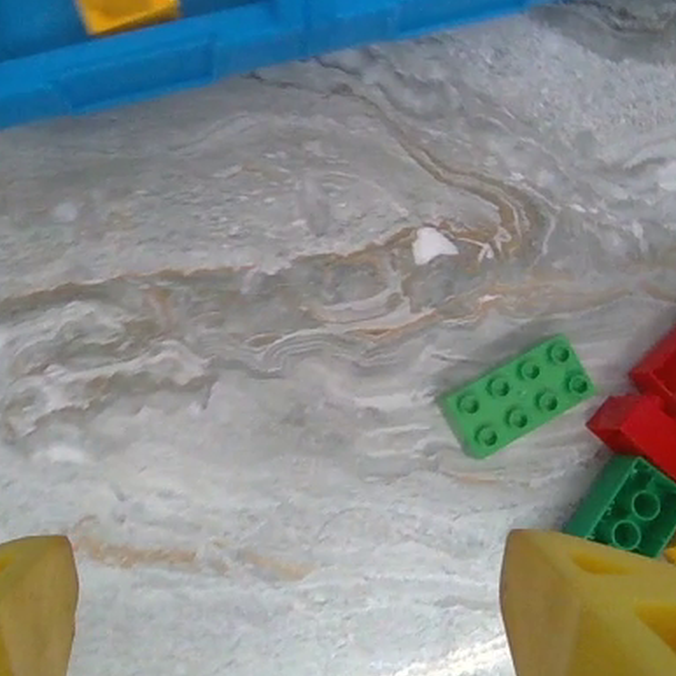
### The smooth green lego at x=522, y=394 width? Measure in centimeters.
My estimate is 3.1 cm.

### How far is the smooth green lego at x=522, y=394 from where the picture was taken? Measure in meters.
0.308 m.

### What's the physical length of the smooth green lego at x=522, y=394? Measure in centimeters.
Best guess, 6.5 cm.

